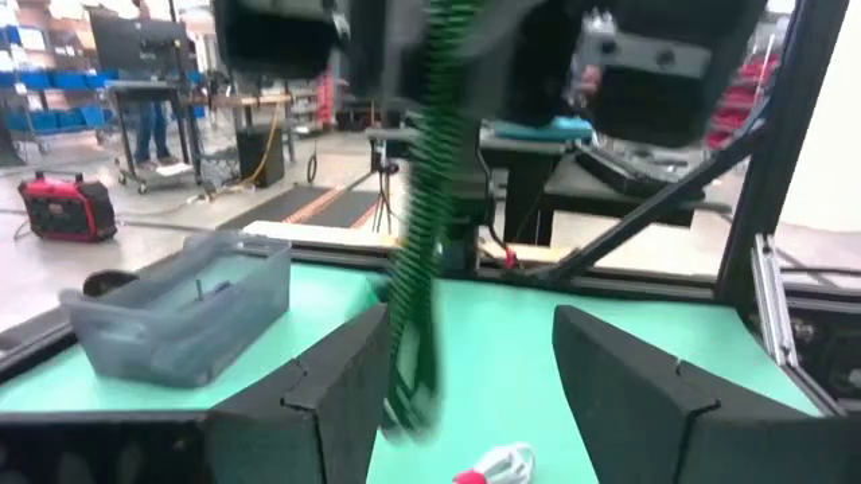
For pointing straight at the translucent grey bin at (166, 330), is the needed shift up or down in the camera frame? down
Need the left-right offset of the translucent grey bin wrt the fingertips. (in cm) 25.8 left
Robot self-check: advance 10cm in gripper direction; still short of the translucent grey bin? Yes.
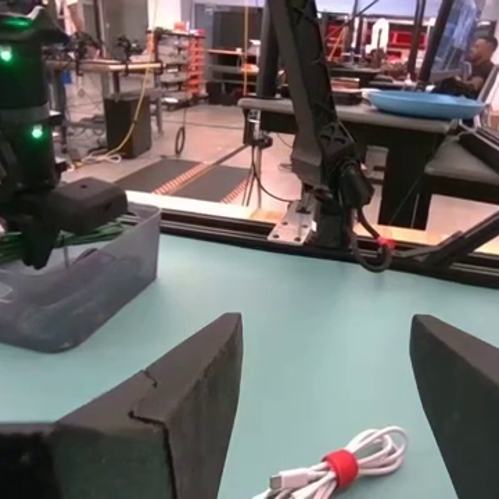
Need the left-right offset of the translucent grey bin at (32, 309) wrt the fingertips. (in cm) 24.5 left
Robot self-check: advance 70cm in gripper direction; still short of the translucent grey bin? No.
